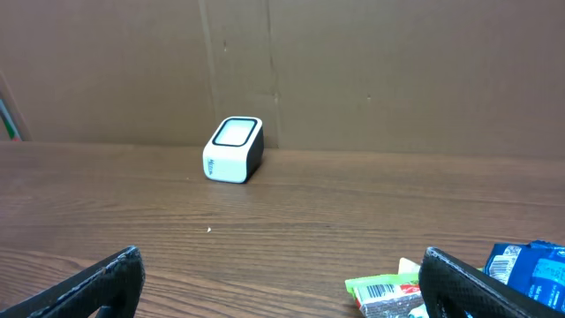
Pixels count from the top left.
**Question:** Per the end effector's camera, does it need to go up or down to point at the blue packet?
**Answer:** Down

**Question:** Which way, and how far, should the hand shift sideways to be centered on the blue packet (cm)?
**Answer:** 17.0 cm right

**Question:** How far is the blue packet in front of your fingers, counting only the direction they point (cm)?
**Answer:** 7.7 cm

